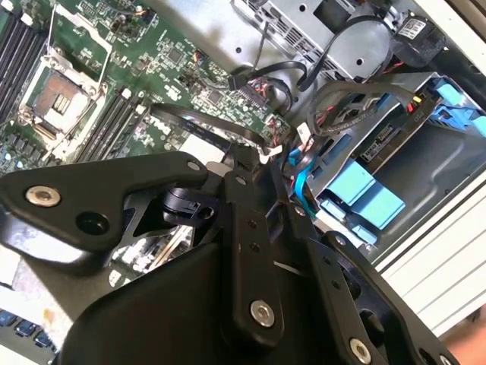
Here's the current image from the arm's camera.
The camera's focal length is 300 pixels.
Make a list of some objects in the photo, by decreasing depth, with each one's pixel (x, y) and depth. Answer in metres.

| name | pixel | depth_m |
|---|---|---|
| metal CPU socket | [60, 103] | 0.331 |
| black cable | [287, 141] | 0.331 |
| black memory slot | [118, 109] | 0.325 |
| green motherboard | [81, 79] | 0.316 |
| black memory slot | [21, 45] | 0.311 |
| black cable | [278, 84] | 0.310 |
| black cable | [288, 65] | 0.307 |
| black cable | [303, 86] | 0.260 |
| blue ribbon cable | [301, 178] | 0.256 |
| black cable | [309, 157] | 0.240 |
| black cable | [380, 72] | 0.236 |
| black cable | [386, 90] | 0.182 |

